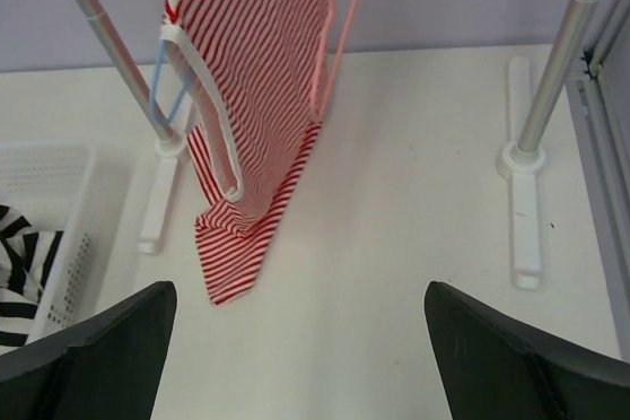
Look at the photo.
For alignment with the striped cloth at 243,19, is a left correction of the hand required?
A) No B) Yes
B
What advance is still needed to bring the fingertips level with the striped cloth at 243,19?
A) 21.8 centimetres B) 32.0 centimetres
B
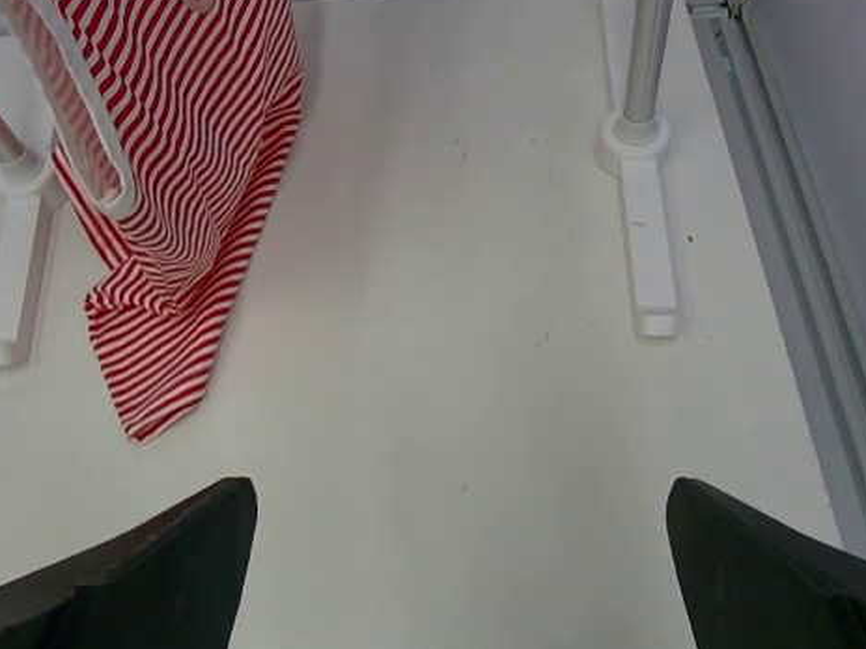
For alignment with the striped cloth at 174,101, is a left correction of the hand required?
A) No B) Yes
B
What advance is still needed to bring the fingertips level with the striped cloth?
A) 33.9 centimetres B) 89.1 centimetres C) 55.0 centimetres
A
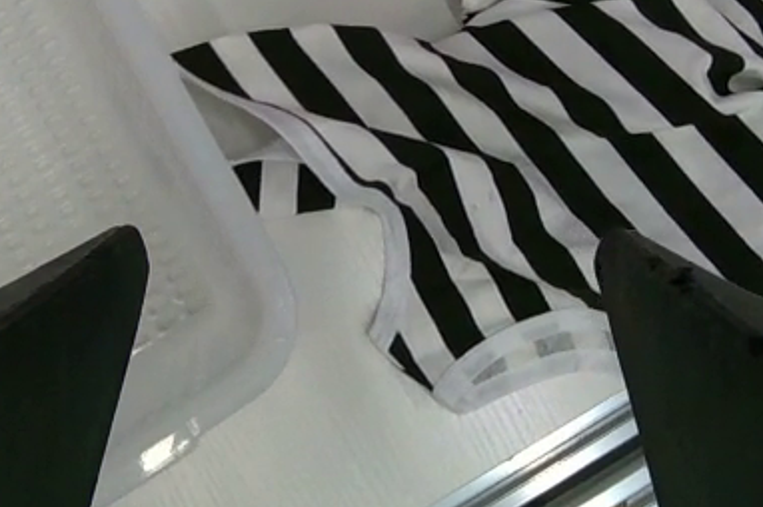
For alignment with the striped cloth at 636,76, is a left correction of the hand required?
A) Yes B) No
B
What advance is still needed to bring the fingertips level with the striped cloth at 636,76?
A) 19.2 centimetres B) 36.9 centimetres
A
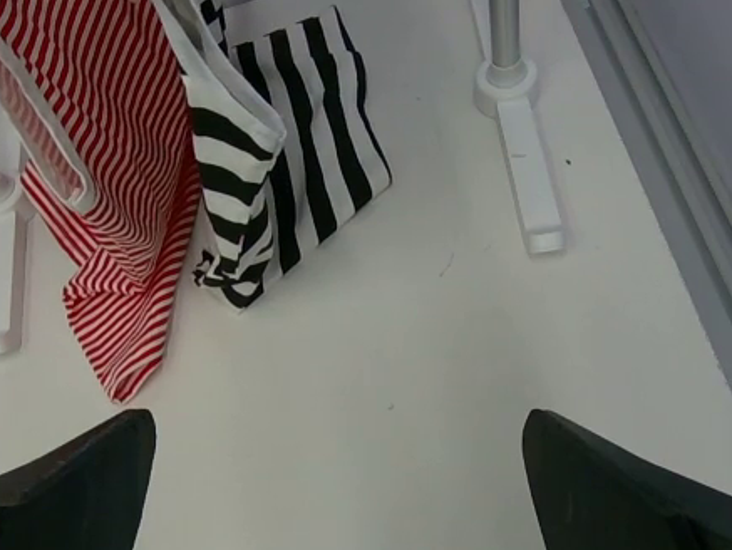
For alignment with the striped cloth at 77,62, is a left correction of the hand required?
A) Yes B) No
A
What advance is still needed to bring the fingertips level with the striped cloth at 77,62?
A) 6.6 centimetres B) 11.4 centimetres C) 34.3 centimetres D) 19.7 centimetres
C
